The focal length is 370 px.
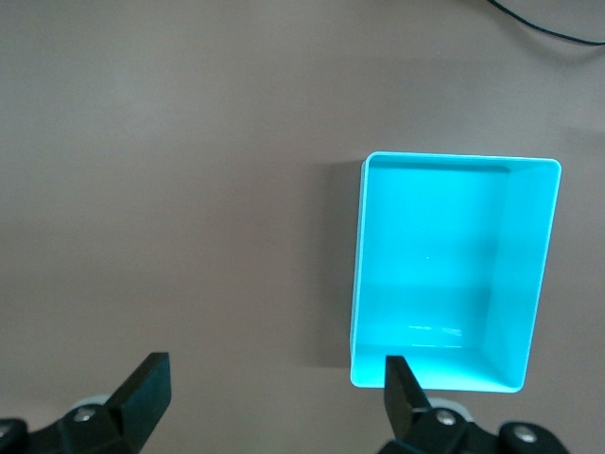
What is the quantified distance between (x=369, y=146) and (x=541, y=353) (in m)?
0.447

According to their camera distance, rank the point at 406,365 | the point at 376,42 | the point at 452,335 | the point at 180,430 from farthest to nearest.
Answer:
the point at 180,430
the point at 452,335
the point at 376,42
the point at 406,365

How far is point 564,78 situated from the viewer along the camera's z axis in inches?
20.44

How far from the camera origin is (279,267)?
57.8 centimetres

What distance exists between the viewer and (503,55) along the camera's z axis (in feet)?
1.688

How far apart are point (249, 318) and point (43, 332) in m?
0.347

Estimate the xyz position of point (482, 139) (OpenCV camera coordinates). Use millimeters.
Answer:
(263, -131, 537)

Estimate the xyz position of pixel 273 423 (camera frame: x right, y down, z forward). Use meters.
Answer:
(-0.054, 0.339, 0.632)

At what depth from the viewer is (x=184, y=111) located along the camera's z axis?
0.534 metres

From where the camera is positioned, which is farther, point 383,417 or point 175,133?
point 383,417

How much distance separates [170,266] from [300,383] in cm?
29.0

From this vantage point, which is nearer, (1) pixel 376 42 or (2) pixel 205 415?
(1) pixel 376 42

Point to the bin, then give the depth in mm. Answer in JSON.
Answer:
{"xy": [449, 274], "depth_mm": 578}

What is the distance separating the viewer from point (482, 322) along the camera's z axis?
592 mm

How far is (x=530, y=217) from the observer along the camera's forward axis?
19.70 inches

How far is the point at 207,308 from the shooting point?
1.944 feet

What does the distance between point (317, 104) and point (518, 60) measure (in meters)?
0.293

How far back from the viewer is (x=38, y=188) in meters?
0.558
